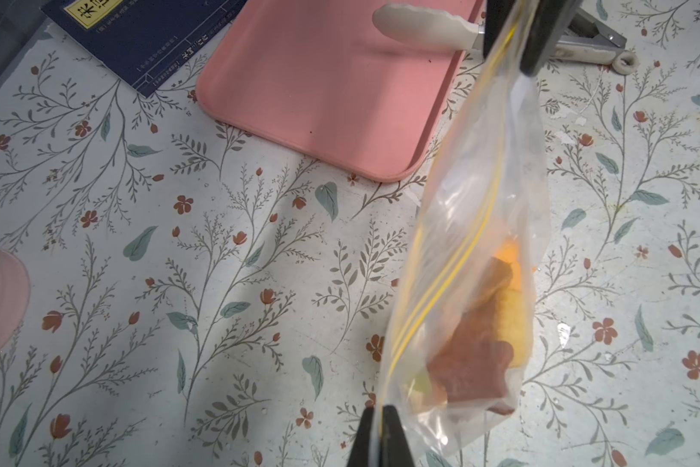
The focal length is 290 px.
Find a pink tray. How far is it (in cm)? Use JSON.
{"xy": [307, 79], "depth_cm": 27.4}
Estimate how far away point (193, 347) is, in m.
0.216
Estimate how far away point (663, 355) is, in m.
0.206
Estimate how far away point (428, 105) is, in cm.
26.3
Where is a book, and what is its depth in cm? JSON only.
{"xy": [142, 36], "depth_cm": 28.3}
